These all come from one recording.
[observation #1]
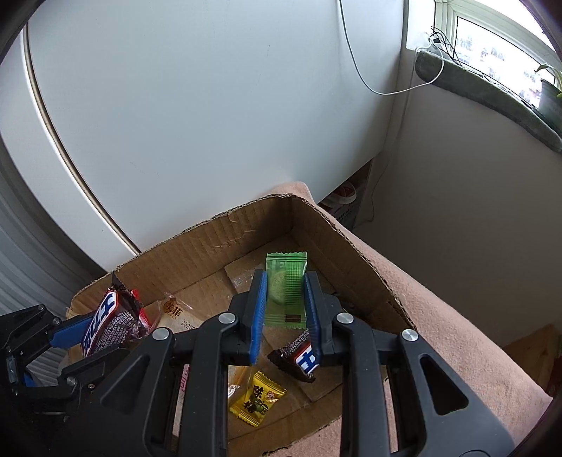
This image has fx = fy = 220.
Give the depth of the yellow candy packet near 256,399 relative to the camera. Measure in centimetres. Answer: About 12.3 centimetres
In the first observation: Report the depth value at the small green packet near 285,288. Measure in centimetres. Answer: About 11.7 centimetres
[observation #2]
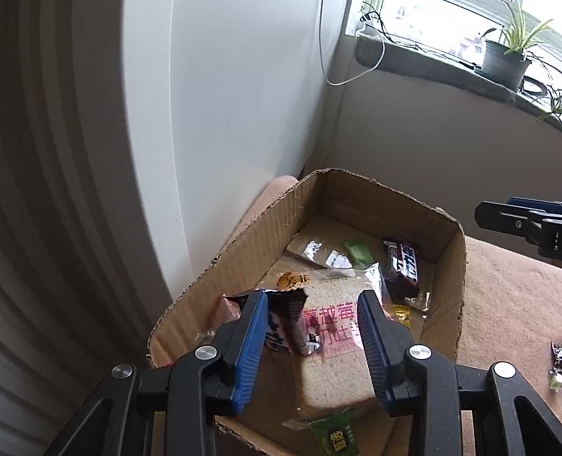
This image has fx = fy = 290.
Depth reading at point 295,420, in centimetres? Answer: About 14.4 centimetres
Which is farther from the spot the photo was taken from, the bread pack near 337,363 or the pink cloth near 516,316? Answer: The pink cloth
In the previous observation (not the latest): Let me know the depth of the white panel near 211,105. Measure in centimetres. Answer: About 17.1 centimetres
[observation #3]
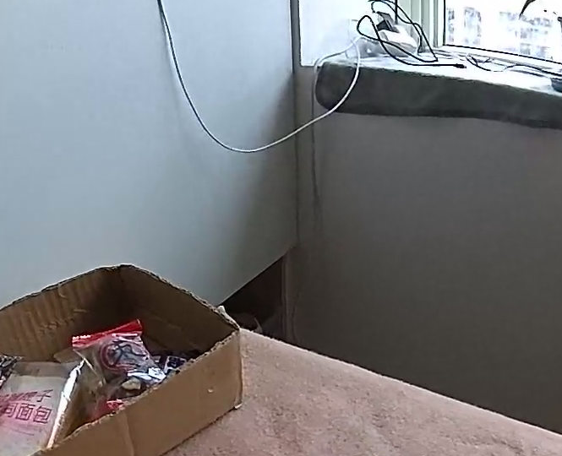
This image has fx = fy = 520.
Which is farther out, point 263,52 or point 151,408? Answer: Point 263,52
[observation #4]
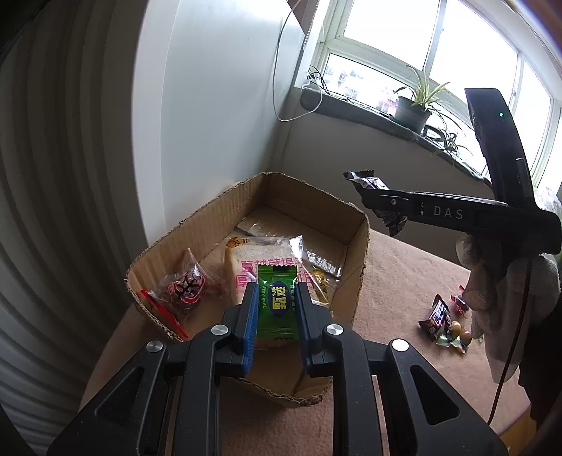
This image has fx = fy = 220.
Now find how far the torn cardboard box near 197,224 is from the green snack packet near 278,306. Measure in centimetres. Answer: About 13.7 centimetres
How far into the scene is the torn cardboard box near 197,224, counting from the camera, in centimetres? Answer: About 21.2 centimetres
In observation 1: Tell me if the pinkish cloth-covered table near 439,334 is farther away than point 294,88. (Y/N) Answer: N
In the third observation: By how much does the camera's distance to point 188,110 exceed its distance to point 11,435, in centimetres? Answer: About 34.2 centimetres
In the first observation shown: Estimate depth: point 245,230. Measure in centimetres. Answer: About 20.0 centimetres
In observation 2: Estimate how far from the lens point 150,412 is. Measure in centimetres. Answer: About 6.6 centimetres
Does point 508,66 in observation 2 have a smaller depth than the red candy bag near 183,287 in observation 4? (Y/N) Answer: N
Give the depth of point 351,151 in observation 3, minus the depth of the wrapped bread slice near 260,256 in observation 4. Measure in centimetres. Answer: 59.7 centimetres
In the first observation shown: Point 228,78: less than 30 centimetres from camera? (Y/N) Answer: Y
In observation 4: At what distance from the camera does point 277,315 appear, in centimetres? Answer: About 11.2 centimetres
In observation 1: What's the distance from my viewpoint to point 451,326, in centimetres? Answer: About 15.0 centimetres
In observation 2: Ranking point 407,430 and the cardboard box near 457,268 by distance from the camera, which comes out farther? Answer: The cardboard box near 457,268
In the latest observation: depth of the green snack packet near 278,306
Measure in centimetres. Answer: About 11.4 centimetres
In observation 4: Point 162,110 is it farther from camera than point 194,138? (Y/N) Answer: N
